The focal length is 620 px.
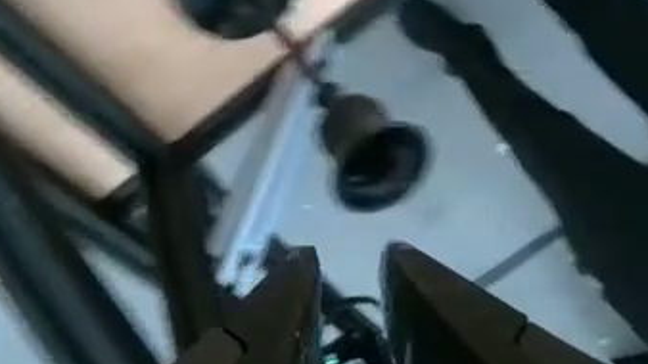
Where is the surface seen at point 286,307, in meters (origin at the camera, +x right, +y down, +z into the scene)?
(-0.005, 0.016, 0.080)

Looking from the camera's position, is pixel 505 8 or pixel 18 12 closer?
pixel 18 12

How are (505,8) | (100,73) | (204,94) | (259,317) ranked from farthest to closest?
1. (505,8)
2. (204,94)
3. (100,73)
4. (259,317)

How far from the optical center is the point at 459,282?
0.089m

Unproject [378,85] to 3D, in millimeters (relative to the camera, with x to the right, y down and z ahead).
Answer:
(118, -216, 1382)

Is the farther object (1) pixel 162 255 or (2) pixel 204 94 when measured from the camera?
(2) pixel 204 94

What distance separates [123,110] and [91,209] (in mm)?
62

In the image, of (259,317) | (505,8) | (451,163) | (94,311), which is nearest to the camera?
(259,317)

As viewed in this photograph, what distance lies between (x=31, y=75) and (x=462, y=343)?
0.264 meters

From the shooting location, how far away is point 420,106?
1461 mm

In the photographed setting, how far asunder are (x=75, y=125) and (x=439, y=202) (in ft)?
4.783

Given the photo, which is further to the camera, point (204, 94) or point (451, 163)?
point (451, 163)

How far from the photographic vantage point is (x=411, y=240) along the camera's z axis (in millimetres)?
1765

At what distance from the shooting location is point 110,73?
311 mm

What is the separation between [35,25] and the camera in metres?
0.277

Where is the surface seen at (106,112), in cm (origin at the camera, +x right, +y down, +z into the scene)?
(-10.9, -3.5, 30.4)

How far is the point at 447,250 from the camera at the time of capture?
184.8cm

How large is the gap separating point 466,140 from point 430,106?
171mm

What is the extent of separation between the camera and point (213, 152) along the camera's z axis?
35.8 cm

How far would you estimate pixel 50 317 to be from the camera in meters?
0.173

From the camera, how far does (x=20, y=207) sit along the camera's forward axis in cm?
17.5

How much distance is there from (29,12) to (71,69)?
32 mm

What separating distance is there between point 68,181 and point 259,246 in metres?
0.115
